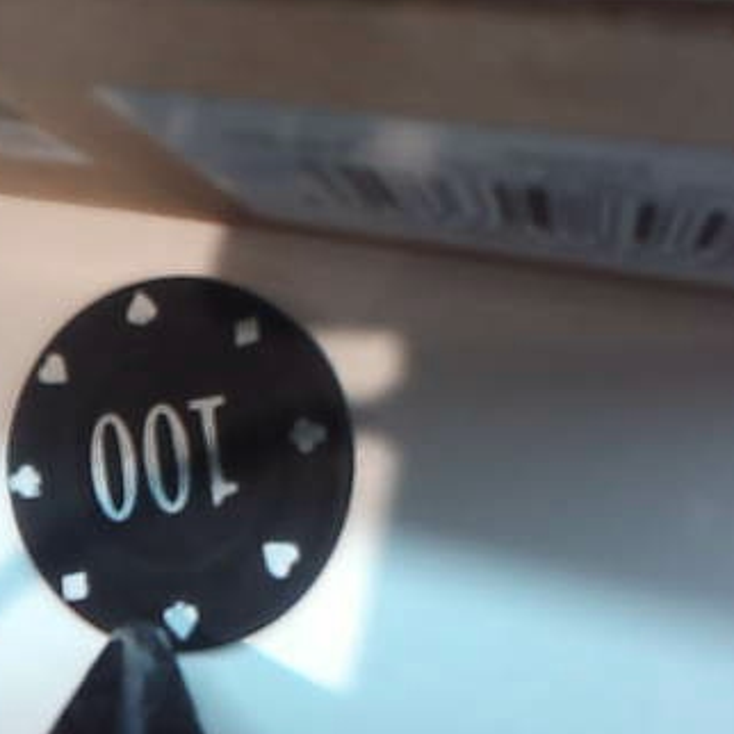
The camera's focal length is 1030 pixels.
camera range to the white barcode label at (634, 208) = 0.068 m.
the black chip width across = 0.038 m.
camera range to the black chip = 0.110 m.
